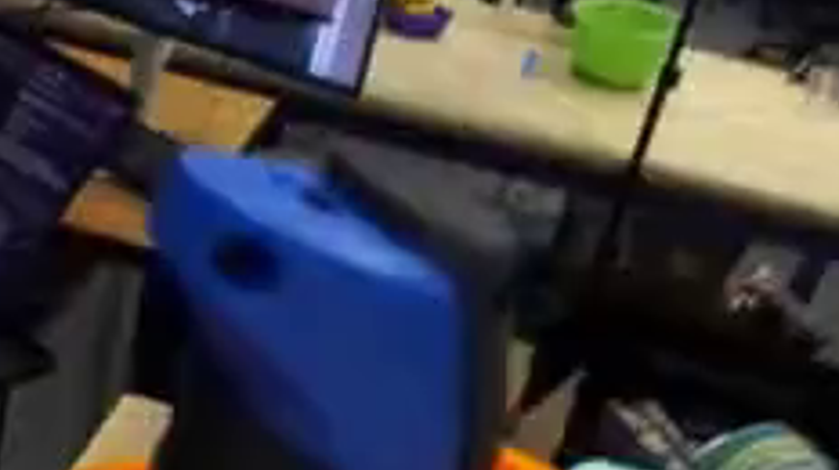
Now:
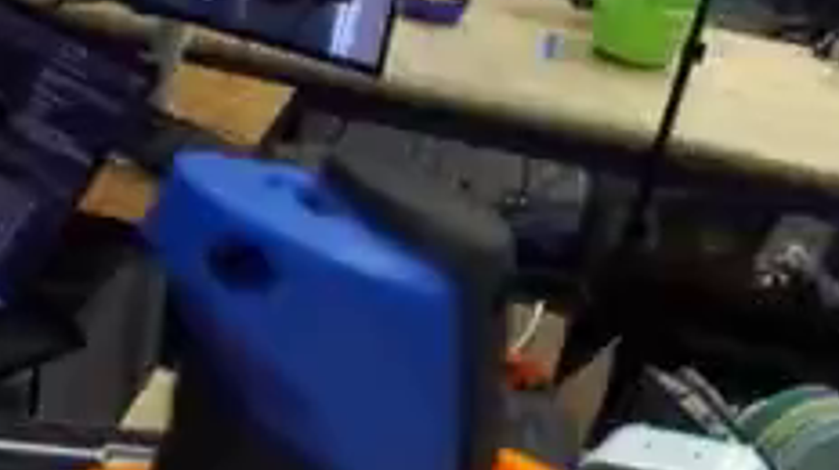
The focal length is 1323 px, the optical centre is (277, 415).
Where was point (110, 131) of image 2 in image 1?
[85, 158]
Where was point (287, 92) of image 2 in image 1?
[267, 104]
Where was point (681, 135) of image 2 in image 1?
[655, 159]
